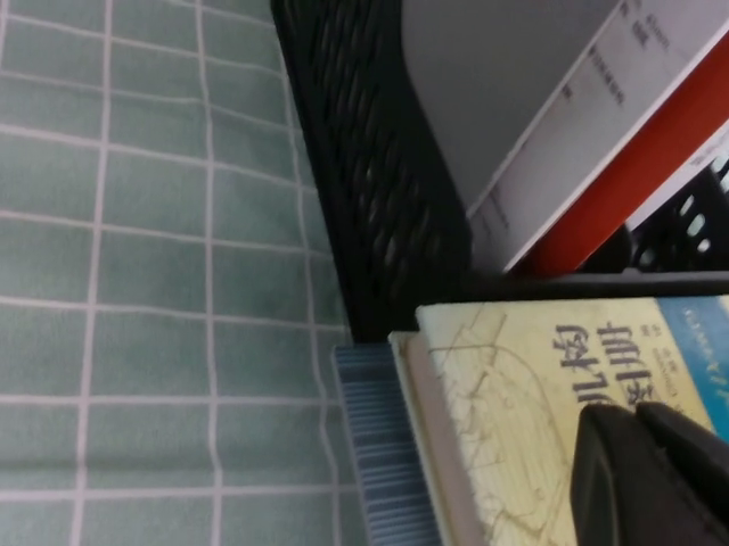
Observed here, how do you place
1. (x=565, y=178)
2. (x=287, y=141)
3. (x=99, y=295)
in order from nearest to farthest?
(x=565, y=178) < (x=99, y=295) < (x=287, y=141)

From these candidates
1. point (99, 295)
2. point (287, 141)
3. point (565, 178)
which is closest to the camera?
point (565, 178)

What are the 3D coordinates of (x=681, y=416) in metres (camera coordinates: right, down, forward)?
(0.049, 0.021, 0.109)

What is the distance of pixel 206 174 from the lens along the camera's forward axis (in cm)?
35.6

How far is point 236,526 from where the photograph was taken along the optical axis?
10.63 inches

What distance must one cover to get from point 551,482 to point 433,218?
10.9 cm

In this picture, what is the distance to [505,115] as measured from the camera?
0.233 m

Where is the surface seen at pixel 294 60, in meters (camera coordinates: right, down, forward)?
(-0.041, -0.128, 0.406)

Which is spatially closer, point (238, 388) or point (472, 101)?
point (472, 101)

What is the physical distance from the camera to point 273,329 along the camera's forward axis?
32.5 centimetres

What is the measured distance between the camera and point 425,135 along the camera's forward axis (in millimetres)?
277

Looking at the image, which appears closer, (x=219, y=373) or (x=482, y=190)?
(x=482, y=190)

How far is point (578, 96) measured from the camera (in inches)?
8.57

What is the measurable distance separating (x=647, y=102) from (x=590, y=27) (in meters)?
0.028

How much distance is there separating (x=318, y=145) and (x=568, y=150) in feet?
0.585

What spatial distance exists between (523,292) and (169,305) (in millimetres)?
156

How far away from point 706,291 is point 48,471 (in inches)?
10.88

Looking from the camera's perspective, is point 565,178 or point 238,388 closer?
point 565,178

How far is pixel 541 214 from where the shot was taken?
24.1 centimetres

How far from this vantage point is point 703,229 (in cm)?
38.8

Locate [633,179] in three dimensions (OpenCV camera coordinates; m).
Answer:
(0.092, -0.034, 0.238)

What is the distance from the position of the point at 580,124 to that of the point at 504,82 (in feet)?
0.097

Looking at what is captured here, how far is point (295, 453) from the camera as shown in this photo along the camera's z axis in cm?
29.4
